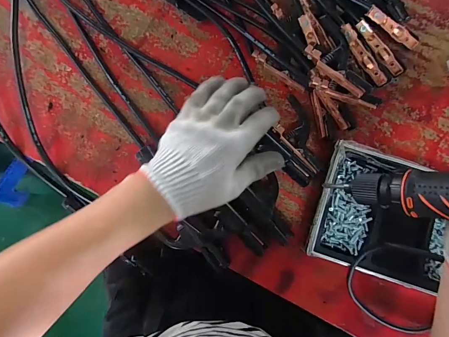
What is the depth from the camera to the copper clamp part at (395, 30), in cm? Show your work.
Opposite edges: (370, 8), (415, 47)
True size across the view ≈ 8.6 cm
Size in the image = √((415 − 370)² + (47 − 8)²) = 60 px
Focal length ≈ 290 px
Depth = focal length × true size ÷ size in the image = 290 × 8.6 ÷ 60 = 41.6 cm
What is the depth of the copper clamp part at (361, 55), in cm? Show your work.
Opposite edges: (341, 26), (383, 85)
True size across the view ≈ 10.0 cm
Size in the image = √((383 − 341)² + (85 − 26)²) = 72 px
Depth = focal length × true size ÷ size in the image = 290 × 10.0 ÷ 72 = 40.3 cm
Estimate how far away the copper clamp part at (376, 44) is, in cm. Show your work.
Opposite edges: (357, 23), (401, 73)
True size across the view ≈ 9.5 cm
Size in the image = √((401 − 357)² + (73 − 23)²) = 67 px
Depth = focal length × true size ÷ size in the image = 290 × 9.5 ÷ 67 = 41.1 cm
